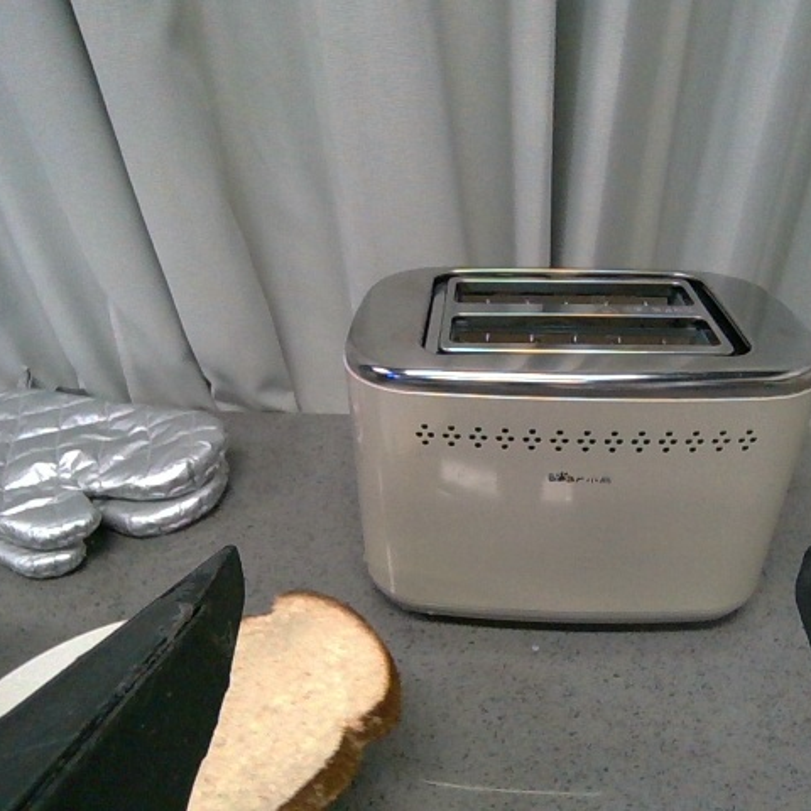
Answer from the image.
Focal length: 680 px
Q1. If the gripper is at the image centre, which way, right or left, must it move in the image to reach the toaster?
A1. Right

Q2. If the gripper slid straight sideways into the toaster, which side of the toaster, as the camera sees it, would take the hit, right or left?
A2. Left

